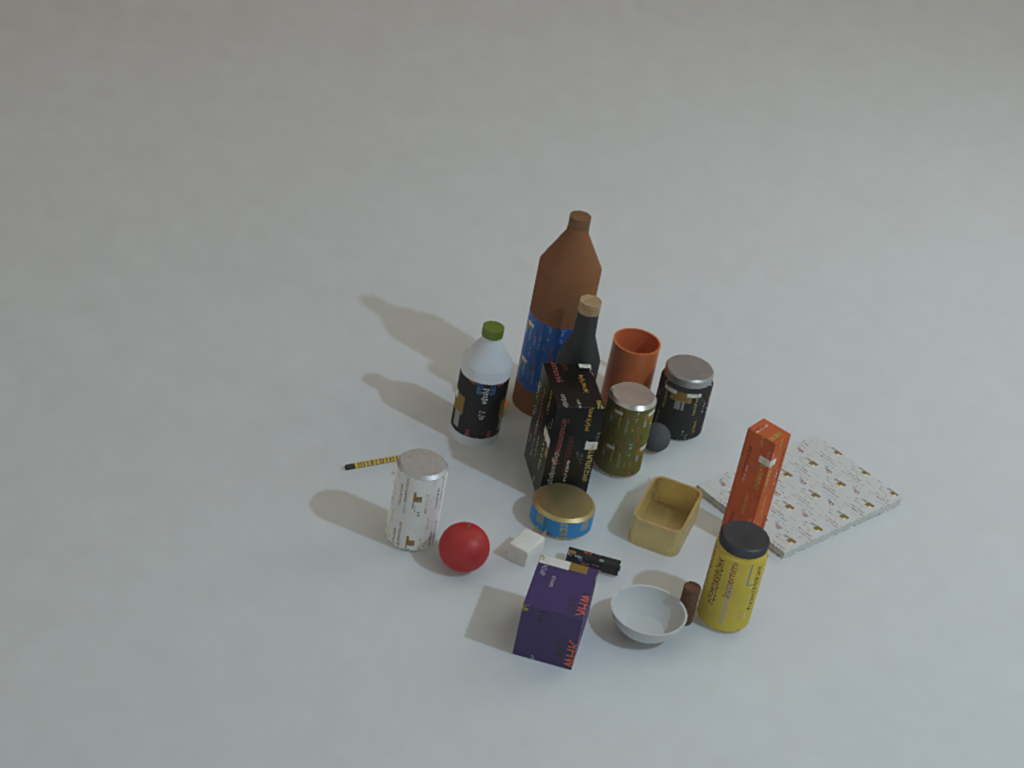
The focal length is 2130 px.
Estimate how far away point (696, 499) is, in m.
2.890
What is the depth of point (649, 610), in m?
2.711
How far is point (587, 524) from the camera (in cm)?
281.7
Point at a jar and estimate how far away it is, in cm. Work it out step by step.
Position in the image: (683, 396)
Edges: (672, 439), (693, 356)
Size in the image = √((693 - 672)² + (439 - 356)²) = 86 px
Physical size ≈ 12.2 cm
Distance from the camera = focal length × physical size / size in the image = 2130 × 12.2 / 86 = 302.2 cm
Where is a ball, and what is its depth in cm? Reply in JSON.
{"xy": [658, 438], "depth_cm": 299.0}
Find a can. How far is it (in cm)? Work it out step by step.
Position in the image: (625, 429)
Edges: (613, 476), (636, 383)
Size in the image = √((636 - 613)² + (476 - 383)²) = 96 px
Physical size ≈ 13.4 cm
Distance from the camera = focal length × physical size / size in the image = 2130 × 13.4 / 96 = 297.3 cm
